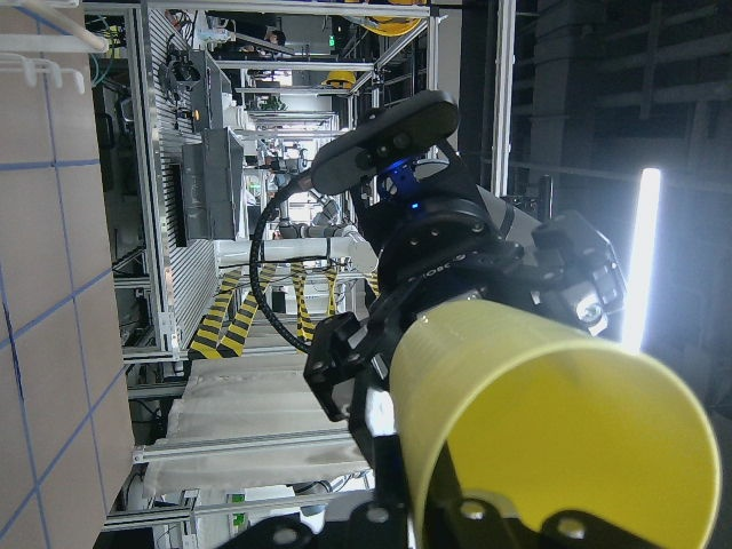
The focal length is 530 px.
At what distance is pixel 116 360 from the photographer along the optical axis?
4.026ft

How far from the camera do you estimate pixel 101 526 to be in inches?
43.07

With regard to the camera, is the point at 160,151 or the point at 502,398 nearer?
the point at 502,398

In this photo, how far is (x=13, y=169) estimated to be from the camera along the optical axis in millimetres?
788

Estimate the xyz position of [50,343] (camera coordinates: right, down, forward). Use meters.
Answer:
(-0.536, 0.113, 0.892)

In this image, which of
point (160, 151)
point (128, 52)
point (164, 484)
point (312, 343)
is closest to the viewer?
point (312, 343)

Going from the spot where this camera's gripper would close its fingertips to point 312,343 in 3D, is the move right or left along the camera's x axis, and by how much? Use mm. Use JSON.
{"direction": "left", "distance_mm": 41}

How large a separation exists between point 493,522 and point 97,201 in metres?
1.22

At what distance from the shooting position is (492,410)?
0.639 feet

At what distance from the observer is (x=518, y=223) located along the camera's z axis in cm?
40.4

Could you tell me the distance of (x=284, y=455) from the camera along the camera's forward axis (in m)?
2.43

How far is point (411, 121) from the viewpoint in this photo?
0.28m

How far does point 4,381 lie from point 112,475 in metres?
0.52

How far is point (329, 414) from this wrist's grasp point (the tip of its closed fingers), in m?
0.08

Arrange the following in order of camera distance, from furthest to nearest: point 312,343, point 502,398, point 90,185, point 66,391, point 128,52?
point 128,52, point 90,185, point 66,391, point 312,343, point 502,398

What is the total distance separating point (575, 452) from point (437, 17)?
6.137 feet

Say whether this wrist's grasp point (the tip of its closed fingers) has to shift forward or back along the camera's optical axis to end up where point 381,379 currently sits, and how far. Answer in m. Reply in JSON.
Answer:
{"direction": "forward", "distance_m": 0.083}

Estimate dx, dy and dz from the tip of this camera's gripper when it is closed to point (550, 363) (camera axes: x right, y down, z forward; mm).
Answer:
(48, -29, 17)

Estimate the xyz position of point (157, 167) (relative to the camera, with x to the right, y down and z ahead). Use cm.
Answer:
(-70.6, -36.4, 176.8)

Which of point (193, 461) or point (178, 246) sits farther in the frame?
point (193, 461)

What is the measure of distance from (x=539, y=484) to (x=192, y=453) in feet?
4.60

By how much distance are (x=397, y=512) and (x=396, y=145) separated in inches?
8.28

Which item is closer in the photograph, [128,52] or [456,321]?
[456,321]

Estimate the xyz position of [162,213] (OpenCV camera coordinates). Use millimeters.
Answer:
(-701, -216, 1804)

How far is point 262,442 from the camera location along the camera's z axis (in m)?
1.45

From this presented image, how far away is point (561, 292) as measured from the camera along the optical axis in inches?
8.39

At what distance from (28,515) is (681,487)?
3.047 feet
